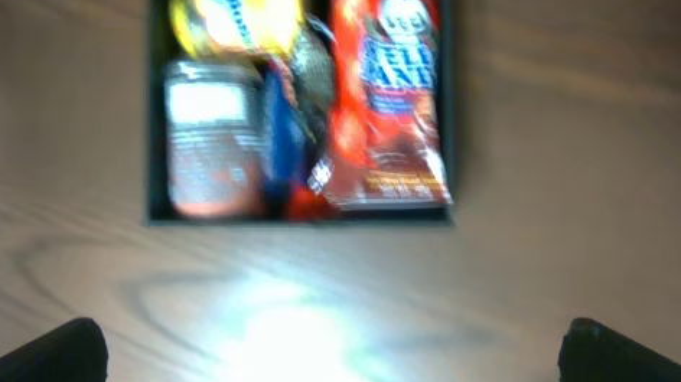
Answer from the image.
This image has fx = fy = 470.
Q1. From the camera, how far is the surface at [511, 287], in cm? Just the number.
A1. 34.2

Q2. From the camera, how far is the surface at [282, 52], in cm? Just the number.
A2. 32.0

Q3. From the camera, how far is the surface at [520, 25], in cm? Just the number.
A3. 34.1

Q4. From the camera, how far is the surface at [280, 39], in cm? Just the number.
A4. 31.3

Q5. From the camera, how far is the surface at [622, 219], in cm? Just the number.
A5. 33.0

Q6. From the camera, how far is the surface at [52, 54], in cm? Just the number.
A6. 40.1

